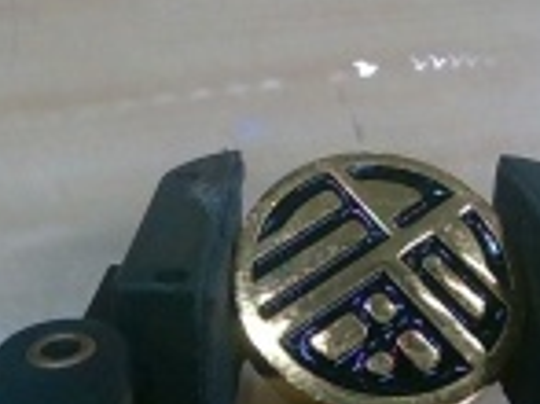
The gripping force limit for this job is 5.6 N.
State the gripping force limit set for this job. The gripping force limit is 5.6 N.
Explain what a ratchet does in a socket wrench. It lets the handle swing back freely while turning the fastener in only one direction.
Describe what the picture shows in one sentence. A round gold and black object with a raised geometric design sits between two dark gripper jaws, above a pale, shiny surface.
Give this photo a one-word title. Emblem
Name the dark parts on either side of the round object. Gripper jaws
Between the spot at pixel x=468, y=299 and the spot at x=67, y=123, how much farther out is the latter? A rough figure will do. Approximately 6 cm
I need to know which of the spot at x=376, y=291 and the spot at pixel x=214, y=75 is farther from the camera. The spot at pixel x=214, y=75
